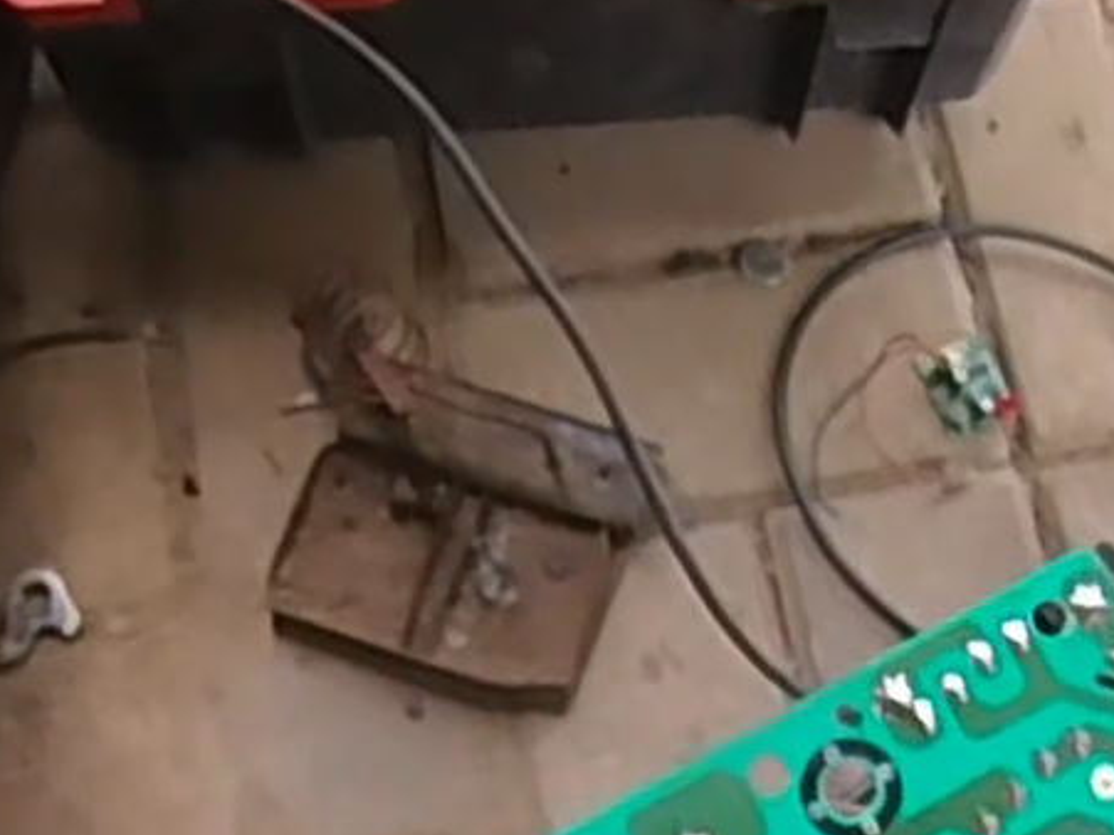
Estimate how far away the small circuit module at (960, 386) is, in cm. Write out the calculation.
Edges: (948, 343), (984, 429)
Physical size ≈ 3.5 cm
Apparent size = √((984 - 948)² + (429 - 343)²) = 93 px
Focal length ≈ 1860 px
Distance = focal length × physical size / apparent size = 1860 × 3.5 / 93 = 70.0 cm
